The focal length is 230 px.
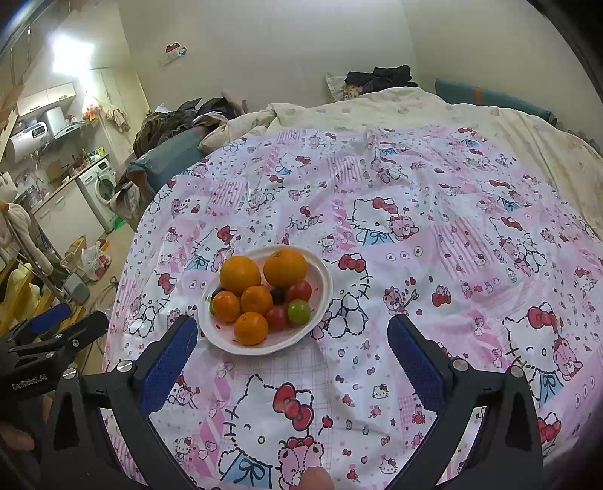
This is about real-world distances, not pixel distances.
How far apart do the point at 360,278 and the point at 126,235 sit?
2.338 meters

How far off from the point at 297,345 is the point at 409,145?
614 millimetres

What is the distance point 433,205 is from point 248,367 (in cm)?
38.1

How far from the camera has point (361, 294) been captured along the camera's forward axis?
0.287 metres

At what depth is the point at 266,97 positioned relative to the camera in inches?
52.29

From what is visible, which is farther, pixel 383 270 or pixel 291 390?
pixel 383 270

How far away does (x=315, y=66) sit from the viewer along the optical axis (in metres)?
1.216

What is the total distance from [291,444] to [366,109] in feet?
4.309

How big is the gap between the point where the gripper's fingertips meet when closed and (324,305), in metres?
0.156

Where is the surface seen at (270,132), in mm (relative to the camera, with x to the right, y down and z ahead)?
(-84, -459, 818)

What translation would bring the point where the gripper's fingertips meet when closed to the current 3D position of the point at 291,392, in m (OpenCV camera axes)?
(-0.002, 0.119, 0.092)

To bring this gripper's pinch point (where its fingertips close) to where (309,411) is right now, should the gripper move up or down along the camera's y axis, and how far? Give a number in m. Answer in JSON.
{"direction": "down", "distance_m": 0.128}

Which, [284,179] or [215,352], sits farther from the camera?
[284,179]

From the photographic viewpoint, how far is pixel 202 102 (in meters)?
1.280

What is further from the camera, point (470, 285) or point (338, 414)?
point (470, 285)

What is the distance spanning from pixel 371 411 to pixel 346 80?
168.4 centimetres

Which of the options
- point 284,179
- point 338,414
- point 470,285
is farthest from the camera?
point 284,179

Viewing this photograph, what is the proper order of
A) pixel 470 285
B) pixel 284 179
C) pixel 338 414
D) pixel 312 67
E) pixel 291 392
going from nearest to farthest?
pixel 338 414 → pixel 291 392 → pixel 470 285 → pixel 284 179 → pixel 312 67

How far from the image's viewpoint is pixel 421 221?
1.106 feet

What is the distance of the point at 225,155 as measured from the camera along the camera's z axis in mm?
702

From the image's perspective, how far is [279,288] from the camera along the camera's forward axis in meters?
0.328

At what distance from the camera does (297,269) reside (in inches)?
12.70

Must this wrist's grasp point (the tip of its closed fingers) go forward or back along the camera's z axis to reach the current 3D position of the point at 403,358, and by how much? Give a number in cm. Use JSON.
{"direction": "back", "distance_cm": 4.1}

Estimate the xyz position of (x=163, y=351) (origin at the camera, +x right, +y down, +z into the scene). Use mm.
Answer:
(-53, 41, 79)

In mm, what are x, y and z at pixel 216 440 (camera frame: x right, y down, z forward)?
(-83, 206, 179)

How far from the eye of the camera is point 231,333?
0.298 meters

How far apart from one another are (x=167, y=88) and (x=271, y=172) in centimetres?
142.4
